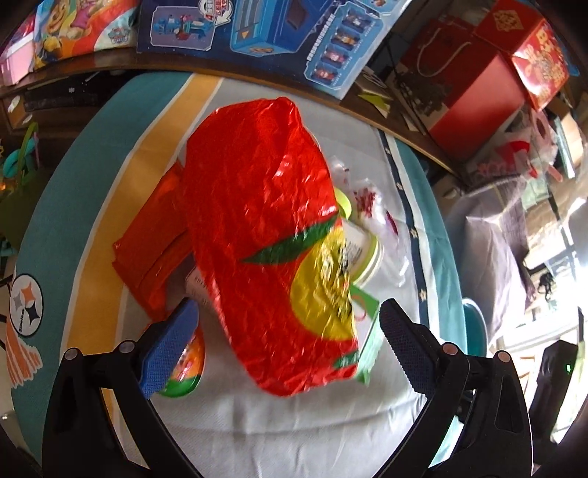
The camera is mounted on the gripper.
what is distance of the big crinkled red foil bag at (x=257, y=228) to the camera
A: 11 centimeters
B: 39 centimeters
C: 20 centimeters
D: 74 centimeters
A: 11 centimeters
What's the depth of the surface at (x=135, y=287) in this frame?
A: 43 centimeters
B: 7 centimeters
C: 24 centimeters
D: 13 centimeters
D: 13 centimeters
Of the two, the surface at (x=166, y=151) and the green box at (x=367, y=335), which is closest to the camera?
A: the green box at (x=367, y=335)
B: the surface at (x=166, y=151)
A: the green box at (x=367, y=335)
